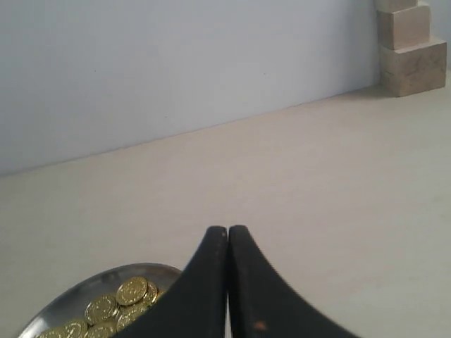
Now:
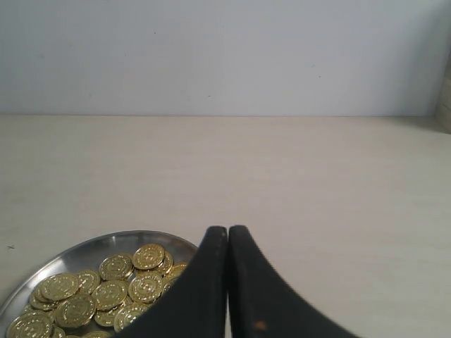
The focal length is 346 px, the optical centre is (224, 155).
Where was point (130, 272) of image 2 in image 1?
[116, 311]
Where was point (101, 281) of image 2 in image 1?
[89, 327]
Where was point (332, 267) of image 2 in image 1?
[311, 252]
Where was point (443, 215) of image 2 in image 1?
[405, 176]
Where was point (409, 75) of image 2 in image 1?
[347, 52]
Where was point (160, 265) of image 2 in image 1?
[144, 296]
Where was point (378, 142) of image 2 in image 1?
[334, 121]
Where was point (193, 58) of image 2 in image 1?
[139, 84]
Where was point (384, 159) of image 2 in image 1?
[342, 136]
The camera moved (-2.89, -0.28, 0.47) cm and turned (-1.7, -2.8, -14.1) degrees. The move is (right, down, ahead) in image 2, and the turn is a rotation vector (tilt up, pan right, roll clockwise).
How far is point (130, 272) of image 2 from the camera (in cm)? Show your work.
In image 1: (116, 311)
Lens distortion: small
Without the rotation = (116, 311) rotated by (1.7, 2.8, 14.1) degrees = (103, 269)
Disparity in x = 103 - 130 = -27 px
Pixels from centre = 103 - 224 = -121 px
Depth = (focal length × move right - pixels from centre × move ahead) / disparity = (346 × (-2.89) - (-121) × 0.47) / (-27) = (-999.94 - (-56.87)) / (-27) = -943.07 / (-27) = 34.9 cm
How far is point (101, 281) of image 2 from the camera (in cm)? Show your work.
In image 1: (89, 327)
Lens distortion: small
Without the rotation = (89, 327) rotated by (1.7, 2.8, 14.1) degrees = (74, 277)
Disparity in x = 74 - 101 = -27 px
Pixels from centre = 74 - 224 = -150 px
Depth = (focal length × move right - pixels from centre × move ahead) / disparity = (346 × (-2.89) - (-150) × 0.47) / (-27) = (-999.94 - (-70.5)) / (-27) = -929.44 / (-27) = 34.4 cm
